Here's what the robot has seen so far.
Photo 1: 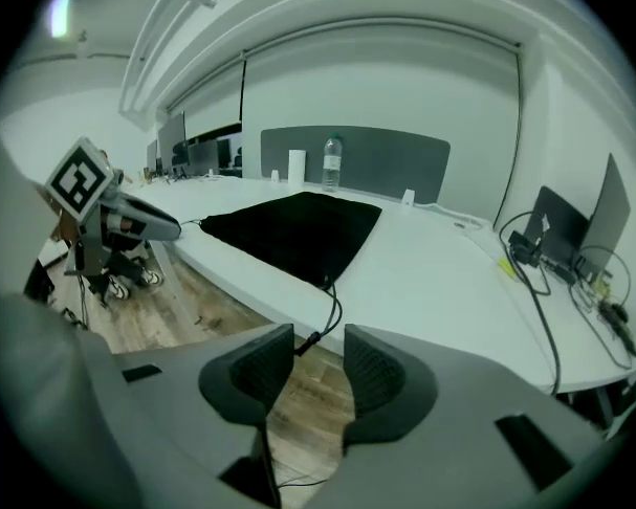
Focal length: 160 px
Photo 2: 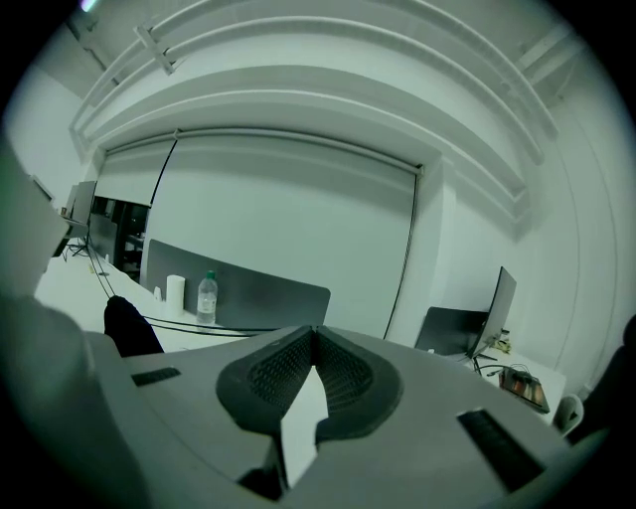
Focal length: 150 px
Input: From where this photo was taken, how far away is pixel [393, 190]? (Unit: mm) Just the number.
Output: 785
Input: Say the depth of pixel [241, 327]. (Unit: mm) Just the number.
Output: 478
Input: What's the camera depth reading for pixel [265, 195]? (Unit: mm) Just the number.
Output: 754
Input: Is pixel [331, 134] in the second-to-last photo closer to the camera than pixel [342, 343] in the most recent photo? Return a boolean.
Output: false
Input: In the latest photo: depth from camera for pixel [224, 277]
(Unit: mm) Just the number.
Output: 473
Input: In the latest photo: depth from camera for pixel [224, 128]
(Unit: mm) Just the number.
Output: 730
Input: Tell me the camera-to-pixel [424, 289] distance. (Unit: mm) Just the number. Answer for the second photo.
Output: 608
